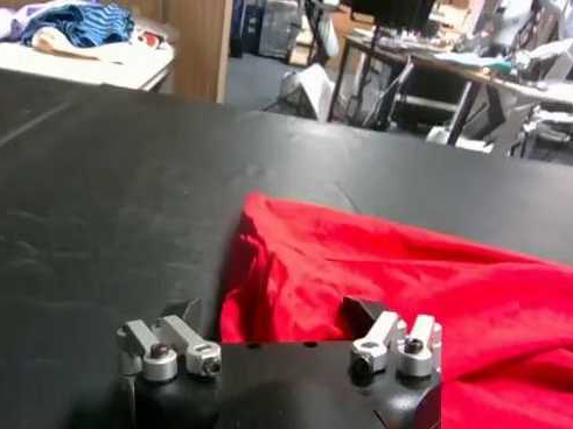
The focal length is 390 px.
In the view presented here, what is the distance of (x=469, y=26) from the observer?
19.965ft

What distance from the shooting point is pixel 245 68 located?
4845mm

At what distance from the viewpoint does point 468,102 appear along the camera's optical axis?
2270 mm

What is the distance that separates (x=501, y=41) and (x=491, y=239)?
2.735 m

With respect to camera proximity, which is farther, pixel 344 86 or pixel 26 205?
pixel 344 86

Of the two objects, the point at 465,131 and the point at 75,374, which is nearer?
the point at 75,374

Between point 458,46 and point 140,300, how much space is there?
3.197 meters

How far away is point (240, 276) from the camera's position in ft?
0.811

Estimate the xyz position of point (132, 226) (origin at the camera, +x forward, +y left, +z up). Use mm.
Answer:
(274, 113, -9)

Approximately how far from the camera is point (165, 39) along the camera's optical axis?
932 millimetres

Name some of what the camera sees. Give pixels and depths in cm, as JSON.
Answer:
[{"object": "red cloth", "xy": [411, 292], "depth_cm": 27.0}]

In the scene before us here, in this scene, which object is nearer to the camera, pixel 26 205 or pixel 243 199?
pixel 26 205

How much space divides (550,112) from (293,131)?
1886mm

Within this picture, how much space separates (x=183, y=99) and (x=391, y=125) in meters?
3.436

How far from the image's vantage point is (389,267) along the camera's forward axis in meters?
0.278

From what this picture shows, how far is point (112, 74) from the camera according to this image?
0.642 metres

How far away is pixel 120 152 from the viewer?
0.377 metres

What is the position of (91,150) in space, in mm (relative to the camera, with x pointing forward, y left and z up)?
(366, 193, 63)
